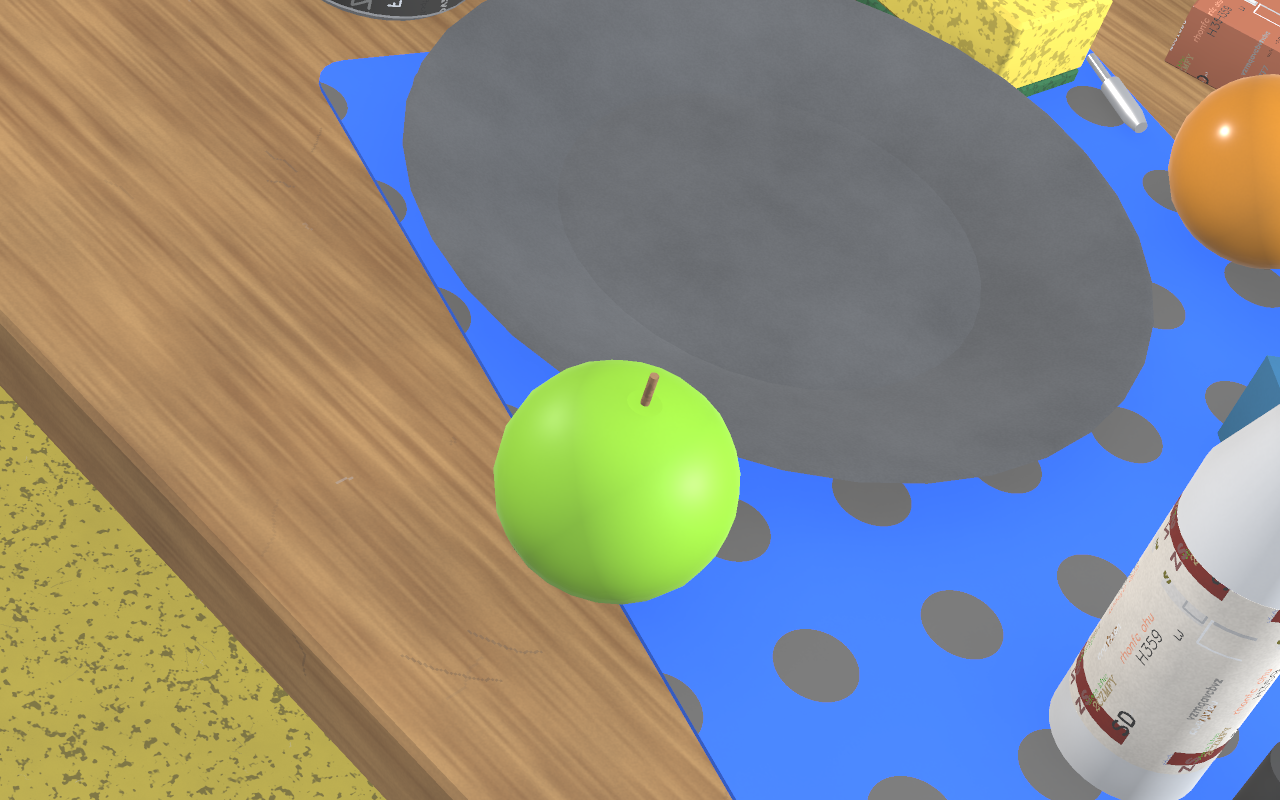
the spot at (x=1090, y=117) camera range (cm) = 80.7
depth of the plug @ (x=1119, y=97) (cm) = 80.9
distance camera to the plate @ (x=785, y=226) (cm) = 70.5
